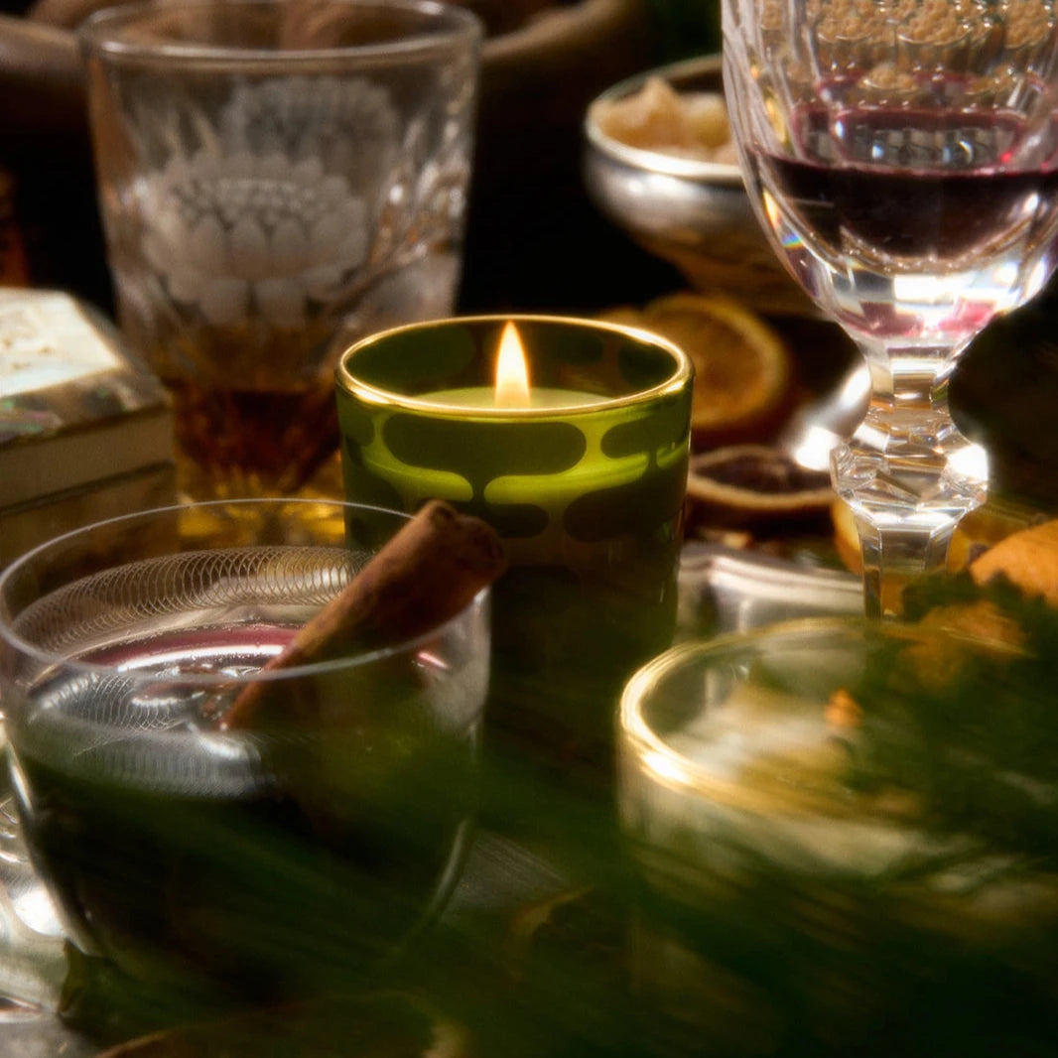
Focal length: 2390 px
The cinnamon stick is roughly 1.4 cm across.
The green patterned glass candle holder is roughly 6.4 cm across.
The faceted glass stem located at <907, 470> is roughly 3.0 cm across.
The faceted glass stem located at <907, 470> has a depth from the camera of 45.8 cm.
